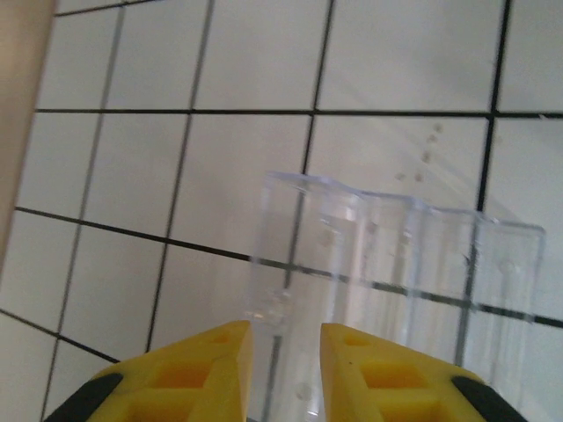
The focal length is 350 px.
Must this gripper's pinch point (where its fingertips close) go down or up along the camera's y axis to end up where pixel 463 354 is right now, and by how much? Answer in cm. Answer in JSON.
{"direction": "down", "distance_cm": 3.7}

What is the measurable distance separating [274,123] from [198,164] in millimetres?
66

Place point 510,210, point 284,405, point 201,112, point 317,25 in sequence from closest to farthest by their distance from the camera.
point 510,210 → point 284,405 → point 317,25 → point 201,112

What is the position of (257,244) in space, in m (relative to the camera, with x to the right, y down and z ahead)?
(-0.015, 0.021, 0.228)

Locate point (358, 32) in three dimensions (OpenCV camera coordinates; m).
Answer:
(0.049, -0.113, 0.217)

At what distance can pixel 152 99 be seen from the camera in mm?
282

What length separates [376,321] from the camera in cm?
19.2

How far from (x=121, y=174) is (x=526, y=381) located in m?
0.298

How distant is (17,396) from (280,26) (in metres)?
0.383

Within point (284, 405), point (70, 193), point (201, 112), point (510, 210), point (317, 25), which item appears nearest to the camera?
point (510, 210)

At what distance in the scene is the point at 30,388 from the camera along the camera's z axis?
30.3 centimetres

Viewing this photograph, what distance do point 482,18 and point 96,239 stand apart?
31.2 centimetres

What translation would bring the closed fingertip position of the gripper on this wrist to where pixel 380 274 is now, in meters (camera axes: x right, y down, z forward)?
(0.055, 0.000, 0.101)

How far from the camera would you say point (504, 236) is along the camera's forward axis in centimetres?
17.2

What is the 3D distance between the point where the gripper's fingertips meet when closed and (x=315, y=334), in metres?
0.120

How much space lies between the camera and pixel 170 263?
256mm

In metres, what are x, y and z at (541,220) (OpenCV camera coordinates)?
(0.127, 0.004, 0.167)

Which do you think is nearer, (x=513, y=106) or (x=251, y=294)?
(x=513, y=106)

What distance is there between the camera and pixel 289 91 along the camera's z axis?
0.232m

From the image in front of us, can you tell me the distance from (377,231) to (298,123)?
0.086 m

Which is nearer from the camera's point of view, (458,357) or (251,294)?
(458,357)

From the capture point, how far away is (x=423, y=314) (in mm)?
183

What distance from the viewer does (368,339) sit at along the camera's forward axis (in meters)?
0.079

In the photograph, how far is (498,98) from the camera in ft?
0.593

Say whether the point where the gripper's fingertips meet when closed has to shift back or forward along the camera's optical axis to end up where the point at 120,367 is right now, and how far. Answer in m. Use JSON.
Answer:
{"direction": "back", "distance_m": 0.027}

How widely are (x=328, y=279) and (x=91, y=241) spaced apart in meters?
0.207
